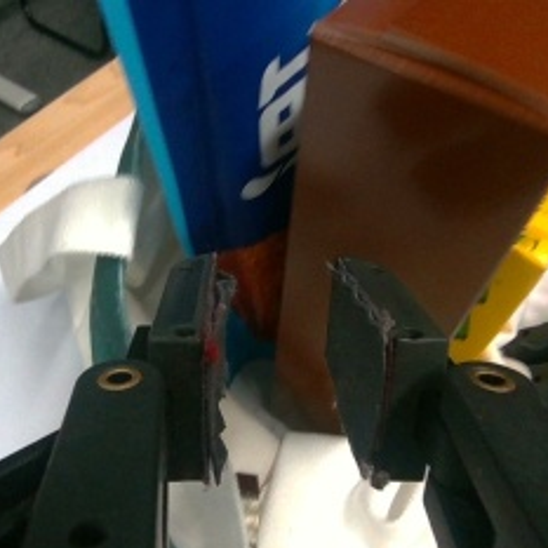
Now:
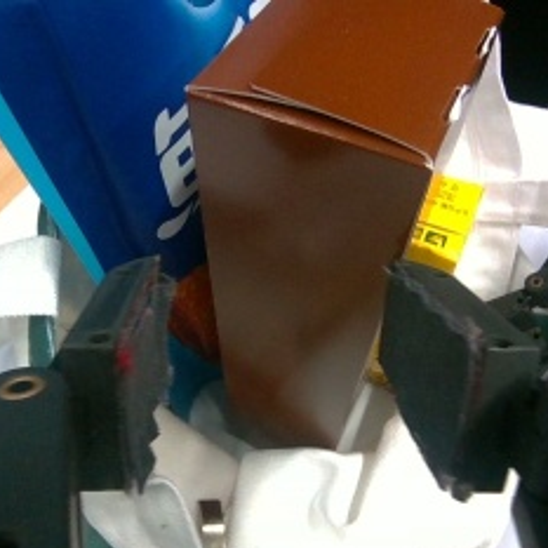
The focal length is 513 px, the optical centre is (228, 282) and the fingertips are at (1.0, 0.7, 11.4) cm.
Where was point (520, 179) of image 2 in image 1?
out of view
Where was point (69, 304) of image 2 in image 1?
[137, 262]
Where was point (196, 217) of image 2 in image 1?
[284, 180]
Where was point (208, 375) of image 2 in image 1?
[255, 351]
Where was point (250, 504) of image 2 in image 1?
[289, 485]
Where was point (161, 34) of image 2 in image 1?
out of view
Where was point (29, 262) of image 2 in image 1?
[108, 201]
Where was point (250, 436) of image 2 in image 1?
[287, 417]
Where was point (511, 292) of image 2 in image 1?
out of view
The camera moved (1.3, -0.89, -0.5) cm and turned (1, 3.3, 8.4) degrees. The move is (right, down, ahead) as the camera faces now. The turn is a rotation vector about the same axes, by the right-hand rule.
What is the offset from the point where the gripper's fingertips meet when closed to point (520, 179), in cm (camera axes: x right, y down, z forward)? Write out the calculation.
Match in image 1: out of view, so can't triangulate
Estimated depth ≈ 26.5 cm
Right of the camera ≈ 15.3 cm
Down from the camera ≈ -5.4 cm
From the fingertips = (right, down, depth) - fingertips = (15.3, -5.4, 26.5) - (1.0, 0.7, 11.4) = (14.3, -6.1, 15.1) cm
Between the fingers? no
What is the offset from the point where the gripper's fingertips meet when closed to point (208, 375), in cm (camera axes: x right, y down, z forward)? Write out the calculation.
Match in image 1: (255, 351)
Lens distortion: small
Without the rotation = (255, 351) rotated by (-1, -3.3, -8.4) degrees = (236, 357)
Parallax in x = 236 - 208 = 28 px
Pixels from centre = 236 - 228 = 8 px
Depth = (focal length · move right - pixels from centre · move ahead) / parallax = (513 · 1.3 - 8 · (-0.5)) / 28 = (666.9 - (-4)) / 28 = 670.9 / 28 = 24.0 cm
Right of the camera = (x - centre x) · depth / focal length = (208 - 228) · 24.0 / 513 = -0.9 cm
Down from the camera = (y - centre y) · depth / focal length = (375 - 282) · 24.0 / 513 = 4.4 cm
From the fingertips = (right, down, depth) - fingertips = (-0.9, 4.4, 24.0) - (1.0, 0.7, 11.4) = (-1.9, 3.7, 12.6) cm
Between the fingers? no
